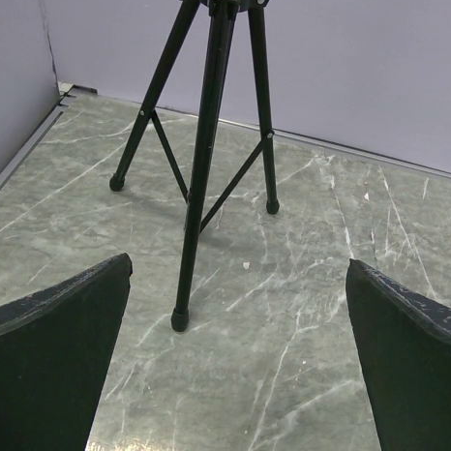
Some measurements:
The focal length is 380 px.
The black tripod @ (222, 3) lies to the gripper's left.
Along the gripper's pointing direction, the black tripod @ (222, 3) lies ahead of the fingertips by 18.9 centimeters.
